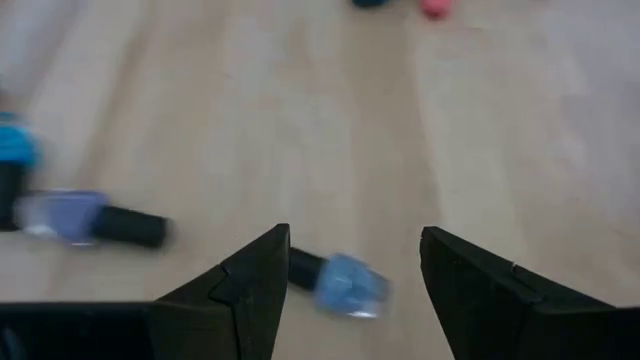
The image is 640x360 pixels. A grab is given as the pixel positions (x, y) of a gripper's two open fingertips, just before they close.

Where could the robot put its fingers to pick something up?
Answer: [[330, 339], [344, 239]]

